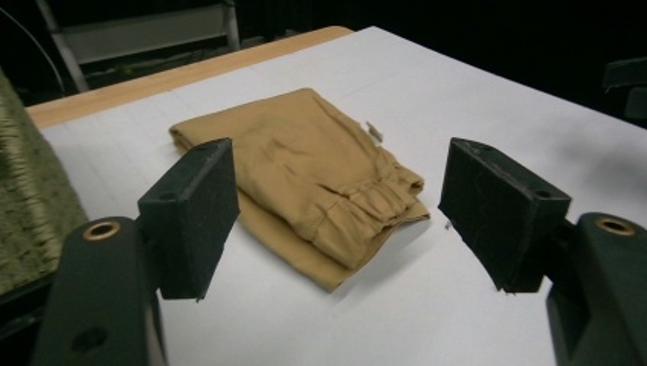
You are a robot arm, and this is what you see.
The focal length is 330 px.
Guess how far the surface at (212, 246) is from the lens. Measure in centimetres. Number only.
8.9
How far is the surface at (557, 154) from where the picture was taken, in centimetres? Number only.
36.9
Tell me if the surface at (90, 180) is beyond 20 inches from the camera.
no
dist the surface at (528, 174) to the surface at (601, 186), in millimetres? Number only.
339
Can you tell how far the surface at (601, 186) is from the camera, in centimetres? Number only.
33.2
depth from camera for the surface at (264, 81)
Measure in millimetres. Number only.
461
